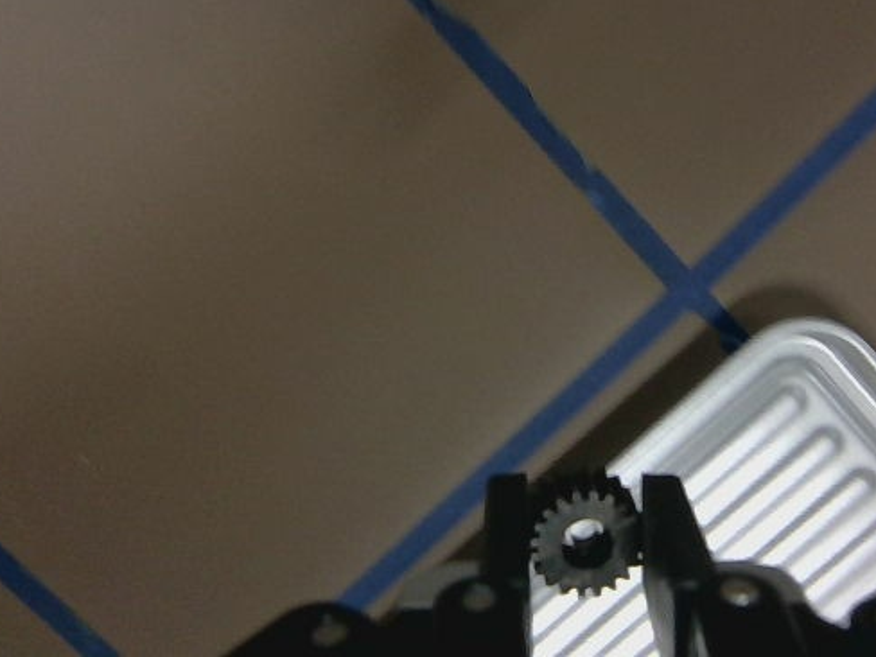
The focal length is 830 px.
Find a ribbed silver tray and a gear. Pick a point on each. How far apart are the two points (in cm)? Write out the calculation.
Ribbed silver tray: pixel (819, 476), depth ≈ 29.7 cm
Gear: pixel (587, 532), depth ≈ 15.8 cm
Difference in the image plane ≈ 9.8 cm
Depth difference = 29.7 − 15.8 = 13.9 cm
Straight-line distance = √(difference in the image plane² + depth difference²) = √(9.8² + 13.9²) = 17.0 cm
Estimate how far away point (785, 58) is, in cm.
28.1
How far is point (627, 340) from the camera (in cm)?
29.0
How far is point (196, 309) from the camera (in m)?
0.284
